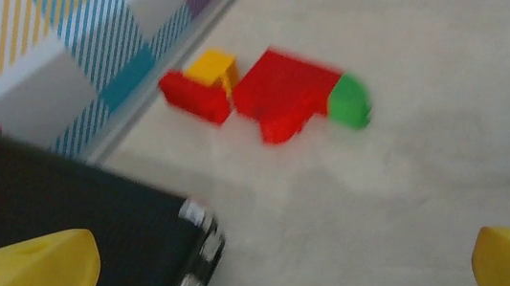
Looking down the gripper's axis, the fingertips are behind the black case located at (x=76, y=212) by 105 mm.
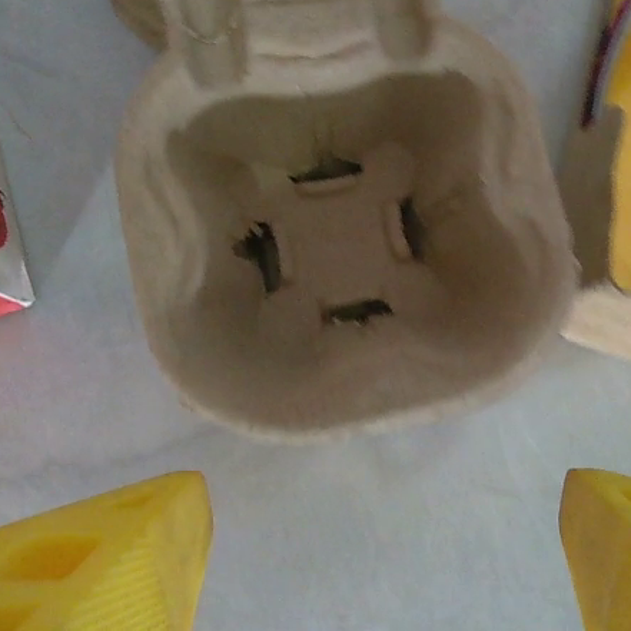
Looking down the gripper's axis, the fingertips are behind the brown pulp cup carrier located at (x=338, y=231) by 96 mm.
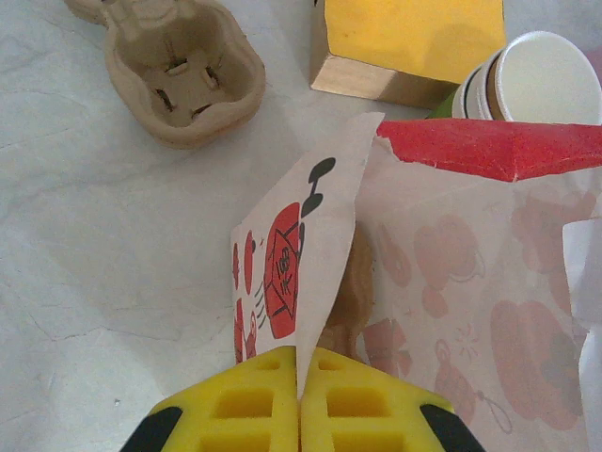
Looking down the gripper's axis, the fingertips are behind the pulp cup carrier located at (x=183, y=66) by 273 mm.
